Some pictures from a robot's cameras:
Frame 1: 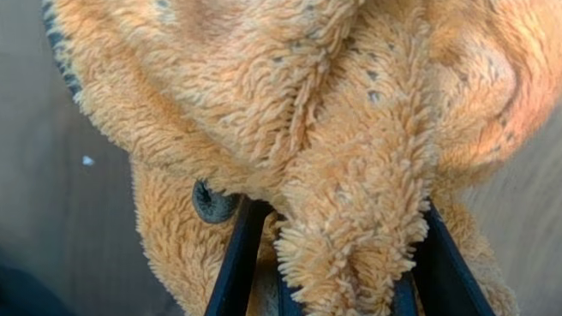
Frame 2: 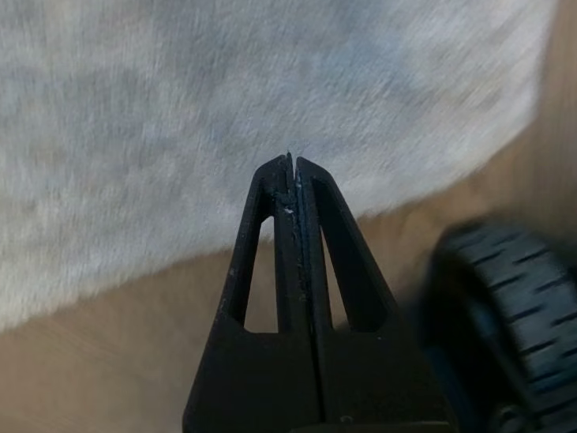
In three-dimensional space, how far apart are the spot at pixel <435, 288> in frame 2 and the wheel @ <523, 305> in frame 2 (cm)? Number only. 9.4
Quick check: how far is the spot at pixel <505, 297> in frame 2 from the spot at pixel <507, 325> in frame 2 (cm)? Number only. 2.1
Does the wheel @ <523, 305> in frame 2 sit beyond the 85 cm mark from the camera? Nope
